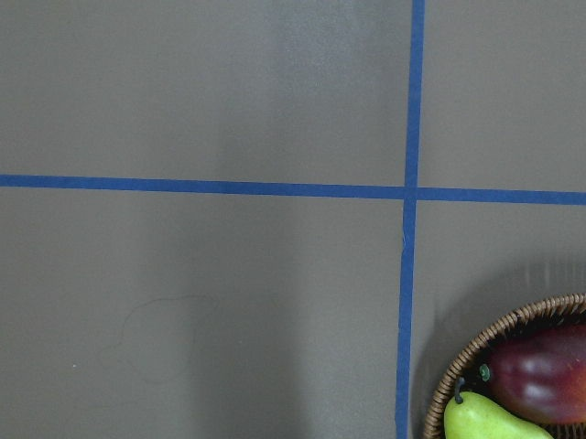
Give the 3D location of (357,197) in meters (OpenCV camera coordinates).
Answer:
(0.052, -0.017, 0.342)

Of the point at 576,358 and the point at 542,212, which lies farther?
the point at 542,212

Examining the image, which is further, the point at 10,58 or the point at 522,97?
the point at 10,58

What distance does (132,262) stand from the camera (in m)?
0.352

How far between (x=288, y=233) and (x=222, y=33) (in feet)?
0.574

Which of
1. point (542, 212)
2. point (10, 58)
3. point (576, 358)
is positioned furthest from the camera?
point (10, 58)

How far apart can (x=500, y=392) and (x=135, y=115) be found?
344 millimetres

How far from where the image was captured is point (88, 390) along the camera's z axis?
0.352 meters

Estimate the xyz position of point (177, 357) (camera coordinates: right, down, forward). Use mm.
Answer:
(-96, 115, 349)

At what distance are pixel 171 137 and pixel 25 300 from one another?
18.6 centimetres

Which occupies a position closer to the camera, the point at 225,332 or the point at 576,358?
the point at 576,358

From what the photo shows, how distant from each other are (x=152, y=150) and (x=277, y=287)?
0.154 meters

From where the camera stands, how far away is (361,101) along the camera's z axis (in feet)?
1.123

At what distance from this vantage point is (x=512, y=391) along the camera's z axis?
0.274m

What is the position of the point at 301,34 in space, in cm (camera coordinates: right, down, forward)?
(0.7, -15.1, 34.6)

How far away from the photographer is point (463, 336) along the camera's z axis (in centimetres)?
33.6

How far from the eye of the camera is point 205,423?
13.64 inches

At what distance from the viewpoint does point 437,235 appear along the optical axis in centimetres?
33.8

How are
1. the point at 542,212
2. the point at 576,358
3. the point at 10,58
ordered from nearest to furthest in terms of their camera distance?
1. the point at 576,358
2. the point at 542,212
3. the point at 10,58

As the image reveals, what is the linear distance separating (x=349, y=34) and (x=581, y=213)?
0.766ft

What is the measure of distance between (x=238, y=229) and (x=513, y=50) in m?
0.263

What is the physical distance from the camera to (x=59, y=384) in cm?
35.4

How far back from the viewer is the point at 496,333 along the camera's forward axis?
0.297 meters
